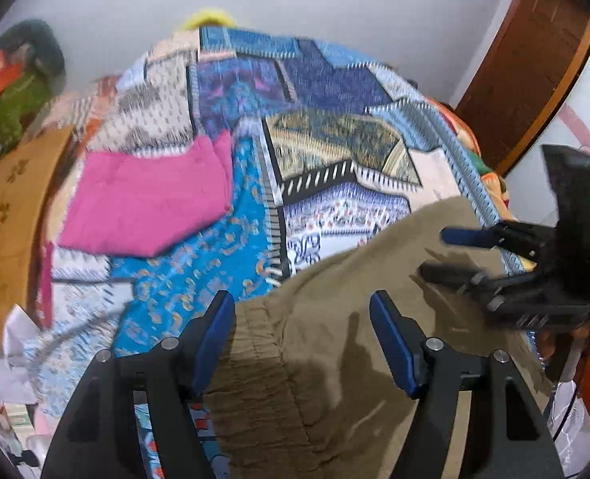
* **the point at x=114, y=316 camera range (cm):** 20
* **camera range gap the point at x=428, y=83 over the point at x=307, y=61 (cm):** 107
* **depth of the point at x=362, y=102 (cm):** 44
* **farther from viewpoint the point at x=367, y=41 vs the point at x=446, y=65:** point at x=446, y=65
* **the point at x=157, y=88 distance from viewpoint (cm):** 36
